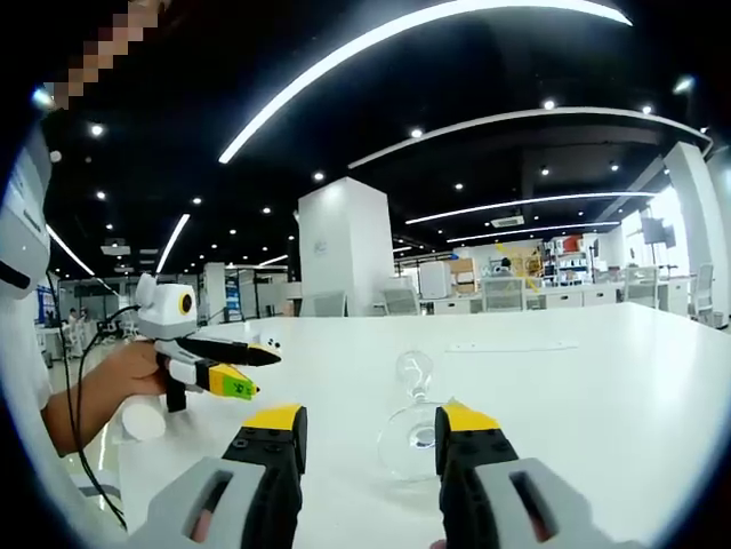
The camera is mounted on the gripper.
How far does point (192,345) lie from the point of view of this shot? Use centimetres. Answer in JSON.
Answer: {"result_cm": 25.6}
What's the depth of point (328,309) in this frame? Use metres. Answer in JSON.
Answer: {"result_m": 2.051}
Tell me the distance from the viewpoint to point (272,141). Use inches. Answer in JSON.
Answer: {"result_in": 93.4}
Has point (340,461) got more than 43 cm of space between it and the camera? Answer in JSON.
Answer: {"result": false}
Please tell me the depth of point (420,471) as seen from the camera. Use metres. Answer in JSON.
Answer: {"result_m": 0.153}
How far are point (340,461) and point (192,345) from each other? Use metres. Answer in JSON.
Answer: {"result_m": 0.240}
